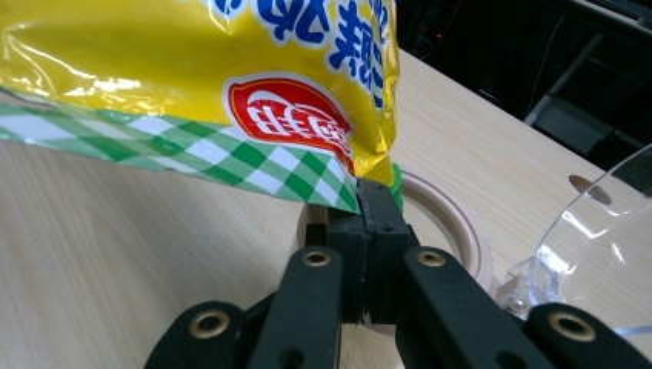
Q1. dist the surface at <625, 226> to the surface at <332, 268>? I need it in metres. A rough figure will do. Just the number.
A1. 0.10

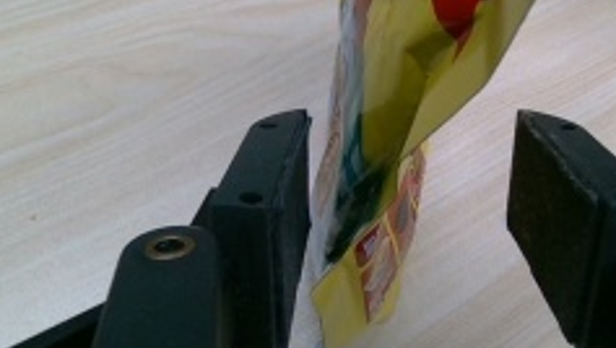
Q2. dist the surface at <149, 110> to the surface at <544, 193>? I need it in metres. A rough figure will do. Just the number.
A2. 0.15

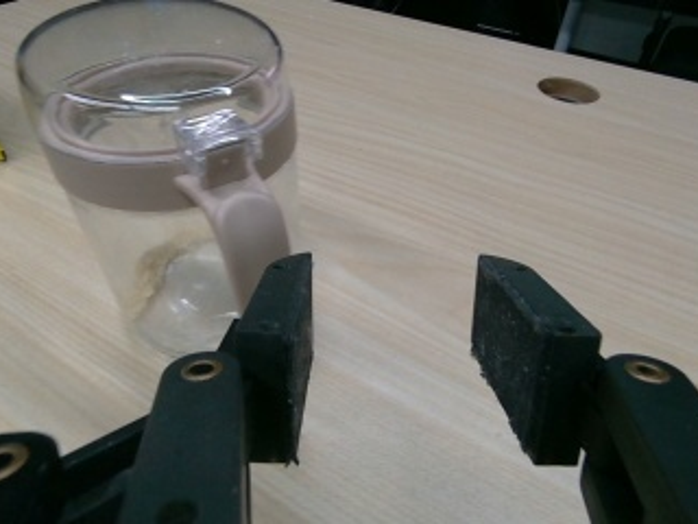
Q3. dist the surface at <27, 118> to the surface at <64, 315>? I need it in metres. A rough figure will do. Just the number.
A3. 0.20

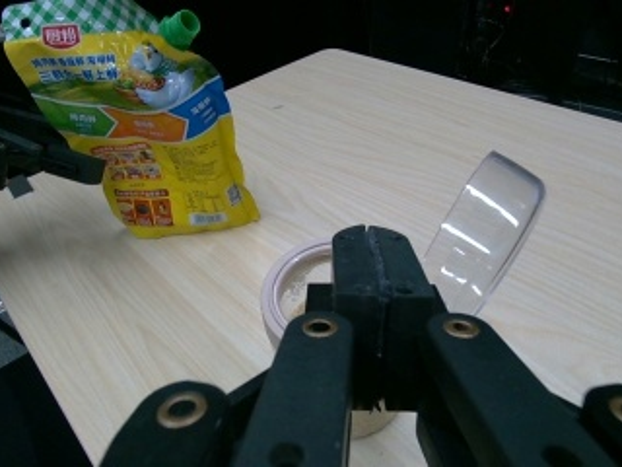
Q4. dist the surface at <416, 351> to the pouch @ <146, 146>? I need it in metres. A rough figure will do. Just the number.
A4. 0.33

